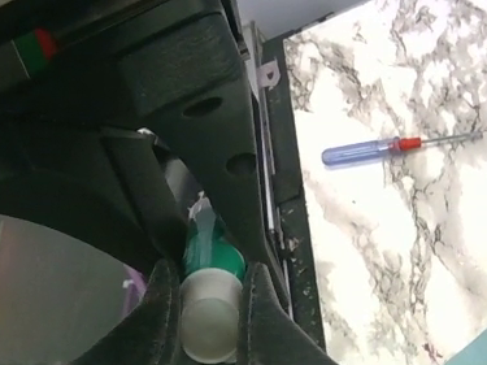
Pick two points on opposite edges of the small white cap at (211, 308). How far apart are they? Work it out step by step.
Actual size ≈ 2.3 cm
Opposite edges: (211, 268), (211, 363)
Size in pixels = 363 - 268 = 95 px
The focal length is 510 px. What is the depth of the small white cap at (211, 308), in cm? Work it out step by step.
Depth = focal length * actual size / size in pixels = 510 * 2.3 / 95 = 12.3 cm
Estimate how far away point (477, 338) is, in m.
0.340
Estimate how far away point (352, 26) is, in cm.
52.8
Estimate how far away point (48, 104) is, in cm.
10.1
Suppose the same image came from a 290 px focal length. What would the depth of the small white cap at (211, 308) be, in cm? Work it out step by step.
Depth = focal length * actual size / size in pixels = 290 * 2.3 / 95 = 7.0 cm
